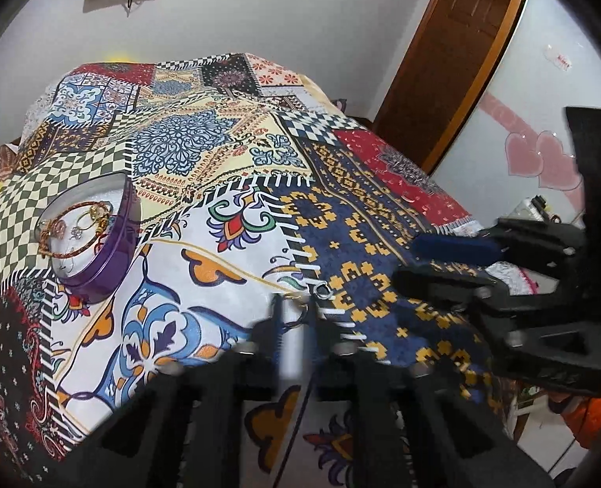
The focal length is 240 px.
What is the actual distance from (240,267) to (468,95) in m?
1.259

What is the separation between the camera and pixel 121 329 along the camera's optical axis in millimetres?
108

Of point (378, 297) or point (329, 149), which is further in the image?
point (329, 149)

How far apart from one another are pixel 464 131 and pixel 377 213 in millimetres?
1129

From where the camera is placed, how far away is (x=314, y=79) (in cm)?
143.7

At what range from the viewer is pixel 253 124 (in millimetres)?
230

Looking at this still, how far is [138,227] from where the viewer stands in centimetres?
16.0

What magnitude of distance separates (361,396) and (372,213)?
0.152 m

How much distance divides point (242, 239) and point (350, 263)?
0.068 m

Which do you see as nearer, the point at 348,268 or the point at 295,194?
the point at 348,268

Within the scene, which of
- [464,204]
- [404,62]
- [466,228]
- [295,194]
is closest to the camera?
[295,194]

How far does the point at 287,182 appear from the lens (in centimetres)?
18.8

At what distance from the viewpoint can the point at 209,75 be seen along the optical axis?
523 mm

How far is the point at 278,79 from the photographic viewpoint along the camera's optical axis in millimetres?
548

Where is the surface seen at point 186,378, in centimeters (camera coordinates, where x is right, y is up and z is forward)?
(-3.6, -4.3, 6.3)

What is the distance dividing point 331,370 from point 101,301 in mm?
154

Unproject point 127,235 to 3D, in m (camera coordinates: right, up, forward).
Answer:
(-0.123, 0.006, 0.140)

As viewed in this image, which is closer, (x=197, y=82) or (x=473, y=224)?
(x=473, y=224)

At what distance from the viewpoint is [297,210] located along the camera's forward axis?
16.7 centimetres

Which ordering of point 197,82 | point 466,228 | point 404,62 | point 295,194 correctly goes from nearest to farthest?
point 295,194, point 466,228, point 197,82, point 404,62

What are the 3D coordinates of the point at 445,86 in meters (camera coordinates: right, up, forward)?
(1.029, 1.101, 1.199)

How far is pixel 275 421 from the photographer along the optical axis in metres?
0.081

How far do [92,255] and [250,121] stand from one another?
20.3 cm
